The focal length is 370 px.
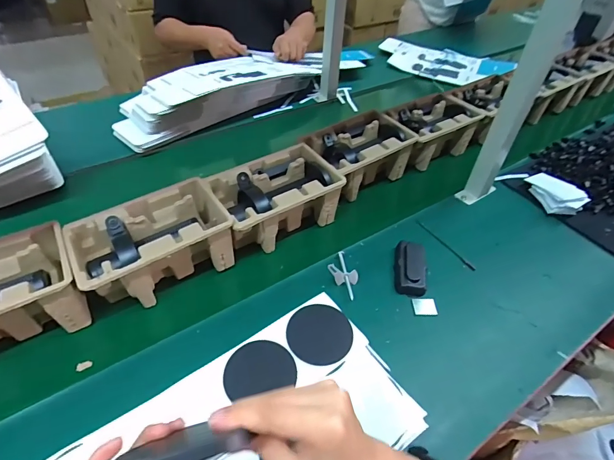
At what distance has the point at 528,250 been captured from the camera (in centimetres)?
72.4

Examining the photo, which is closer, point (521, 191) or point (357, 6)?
point (521, 191)

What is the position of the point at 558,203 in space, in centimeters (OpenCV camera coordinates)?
(52.4, -5.5, 76.1)

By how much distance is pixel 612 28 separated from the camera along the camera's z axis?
136.0 cm

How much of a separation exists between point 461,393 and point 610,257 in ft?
1.48

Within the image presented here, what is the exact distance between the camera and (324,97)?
3.675 feet

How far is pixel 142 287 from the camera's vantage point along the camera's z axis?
549 mm

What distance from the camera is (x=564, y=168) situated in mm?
858

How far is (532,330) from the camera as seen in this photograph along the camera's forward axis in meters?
0.58

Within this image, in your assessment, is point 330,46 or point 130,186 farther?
point 330,46

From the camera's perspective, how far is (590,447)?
870mm

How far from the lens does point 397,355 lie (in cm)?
53.6

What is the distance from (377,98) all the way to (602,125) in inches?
45.35

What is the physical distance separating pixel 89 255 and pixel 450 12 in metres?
1.83

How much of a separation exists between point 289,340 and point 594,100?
4.614ft

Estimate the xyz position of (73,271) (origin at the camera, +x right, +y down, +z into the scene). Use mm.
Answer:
(-316, 56, 495)

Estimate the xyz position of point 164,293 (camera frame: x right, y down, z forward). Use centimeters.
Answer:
(-23.5, 10.5, 60.2)

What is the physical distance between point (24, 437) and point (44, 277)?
0.690ft

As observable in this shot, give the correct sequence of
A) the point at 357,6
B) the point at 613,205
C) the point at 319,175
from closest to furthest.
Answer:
1. the point at 319,175
2. the point at 613,205
3. the point at 357,6

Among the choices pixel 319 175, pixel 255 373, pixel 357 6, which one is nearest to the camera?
pixel 255 373

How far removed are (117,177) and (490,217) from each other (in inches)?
33.73

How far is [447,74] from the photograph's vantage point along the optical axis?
1.33m

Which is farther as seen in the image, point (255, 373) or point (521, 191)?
point (521, 191)
